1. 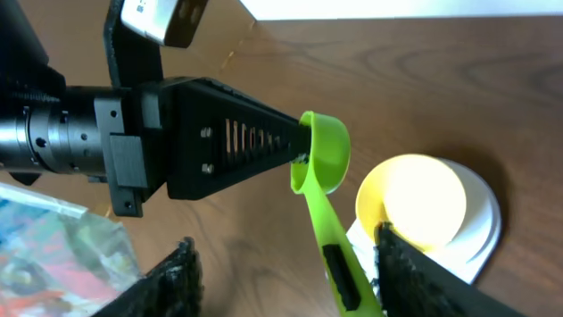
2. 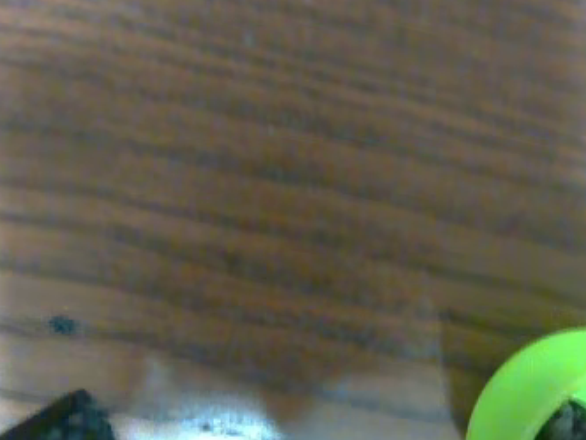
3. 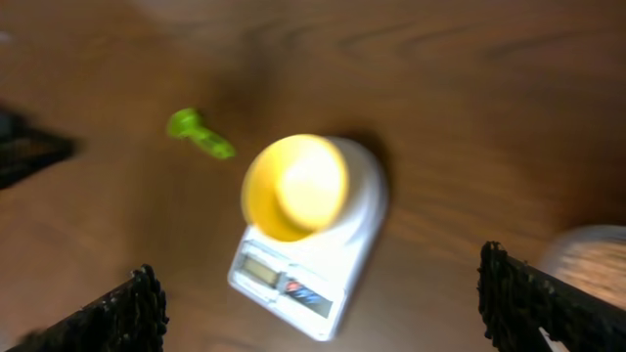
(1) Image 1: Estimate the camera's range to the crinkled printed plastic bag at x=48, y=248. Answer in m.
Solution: 0.849 m
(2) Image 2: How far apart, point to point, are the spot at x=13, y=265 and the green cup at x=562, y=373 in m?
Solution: 0.098 m
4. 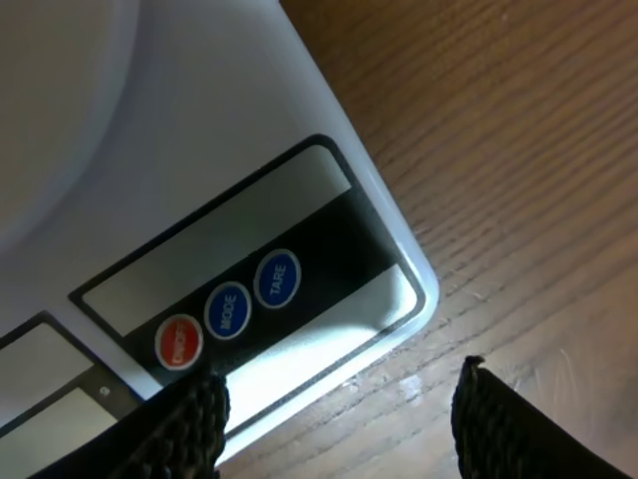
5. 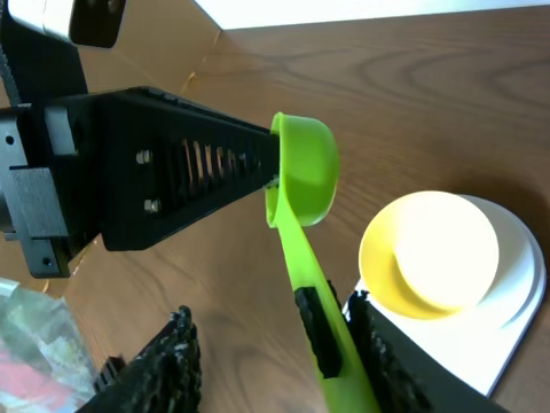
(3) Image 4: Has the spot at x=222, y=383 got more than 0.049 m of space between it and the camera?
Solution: yes
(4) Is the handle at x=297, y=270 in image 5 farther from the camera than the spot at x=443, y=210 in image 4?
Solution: no
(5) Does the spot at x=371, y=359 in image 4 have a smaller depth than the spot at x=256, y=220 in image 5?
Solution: yes
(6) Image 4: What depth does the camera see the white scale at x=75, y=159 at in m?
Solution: 0.084 m
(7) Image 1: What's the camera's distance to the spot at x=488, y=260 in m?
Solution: 0.328 m
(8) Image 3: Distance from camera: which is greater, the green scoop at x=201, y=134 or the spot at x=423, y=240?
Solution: the green scoop at x=201, y=134
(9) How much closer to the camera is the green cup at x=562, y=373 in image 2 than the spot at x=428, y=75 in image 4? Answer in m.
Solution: 0.026 m
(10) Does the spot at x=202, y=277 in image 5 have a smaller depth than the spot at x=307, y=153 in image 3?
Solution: no
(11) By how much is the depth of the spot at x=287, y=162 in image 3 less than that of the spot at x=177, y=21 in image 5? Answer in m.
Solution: 0.517 m
